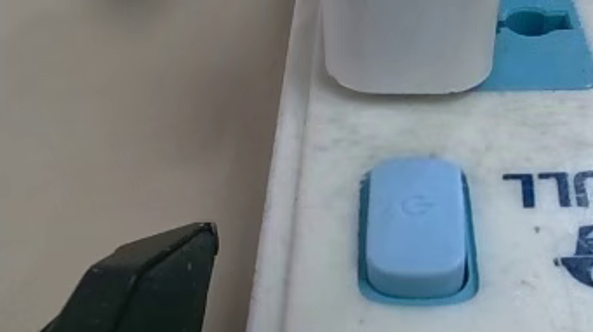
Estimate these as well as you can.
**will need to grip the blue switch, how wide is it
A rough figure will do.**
1cm.

